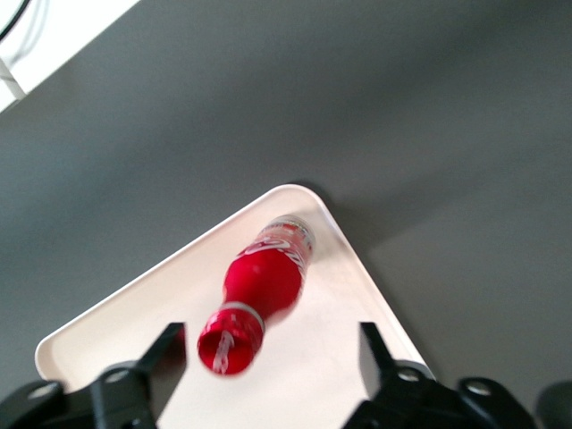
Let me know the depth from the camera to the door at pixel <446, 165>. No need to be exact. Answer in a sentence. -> The camera can't see the door from here.
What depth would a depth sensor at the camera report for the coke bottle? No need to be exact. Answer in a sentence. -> That's 18 centimeters.
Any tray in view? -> yes
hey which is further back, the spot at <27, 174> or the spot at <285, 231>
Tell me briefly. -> Looks like the spot at <27, 174>.
